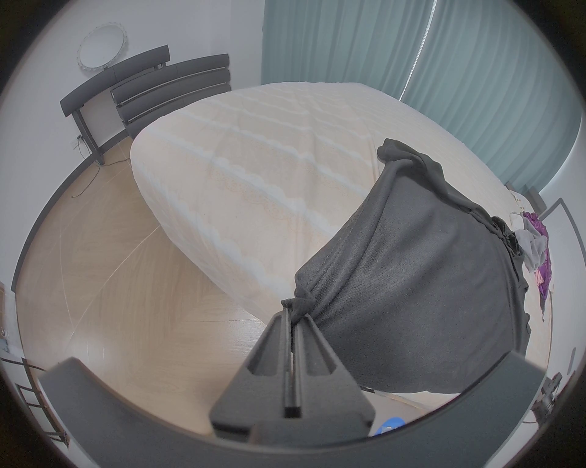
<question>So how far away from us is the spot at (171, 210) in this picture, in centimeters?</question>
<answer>18.0 centimeters</answer>
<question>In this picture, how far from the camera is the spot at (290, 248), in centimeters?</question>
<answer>14.1 centimeters</answer>
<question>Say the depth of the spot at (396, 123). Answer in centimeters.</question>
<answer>37.9 centimeters</answer>
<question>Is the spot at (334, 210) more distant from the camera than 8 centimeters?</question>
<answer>yes</answer>
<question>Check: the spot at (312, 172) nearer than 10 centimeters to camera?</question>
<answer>no</answer>
